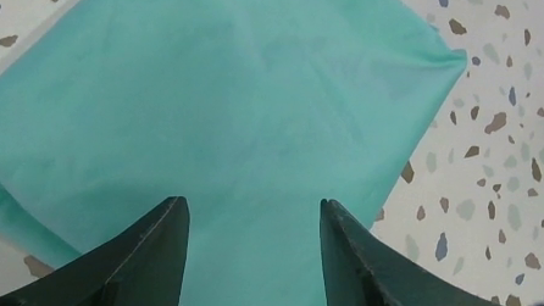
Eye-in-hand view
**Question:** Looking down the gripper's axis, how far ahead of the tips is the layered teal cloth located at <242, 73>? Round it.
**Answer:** 4 in

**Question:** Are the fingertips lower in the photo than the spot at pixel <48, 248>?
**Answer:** no

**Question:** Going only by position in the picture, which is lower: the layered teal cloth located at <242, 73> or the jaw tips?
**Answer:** the jaw tips

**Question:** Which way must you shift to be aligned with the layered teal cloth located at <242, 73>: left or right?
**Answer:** left

